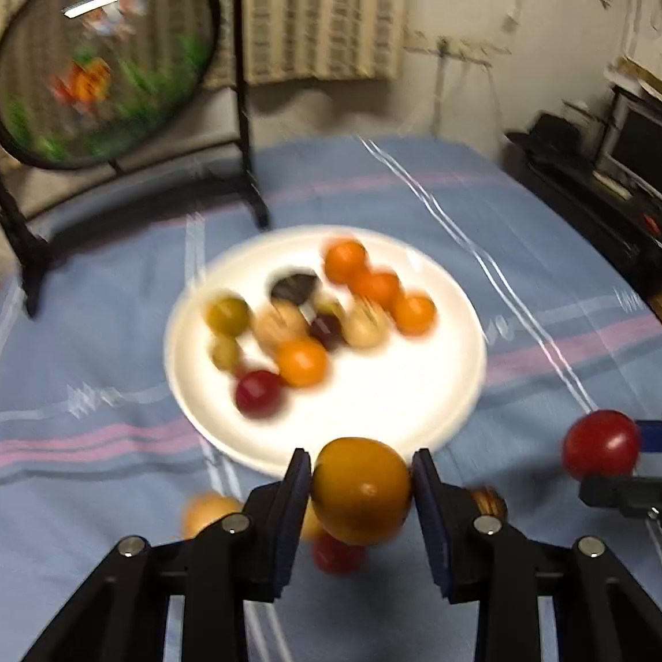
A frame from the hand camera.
Prompt: If the dark fruit at (259, 392) started tipping sideways toward the orange fruit at (361, 483), which side of the dark fruit at (259, 392), left or right as the camera sees it, would need a brace?
Response: right

Prompt: If the arms must not cross, with one working from the image's left and the other from its right, which object goes to the right arm, the orange fruit at (361, 483) or the dark fruit at (259, 392)?
Response: the orange fruit

Prompt: From the middle of the image, which direction, left or right, should a sideways sweep go so that it reaches the border having never met the black stand at (216, 186)?
Response: right

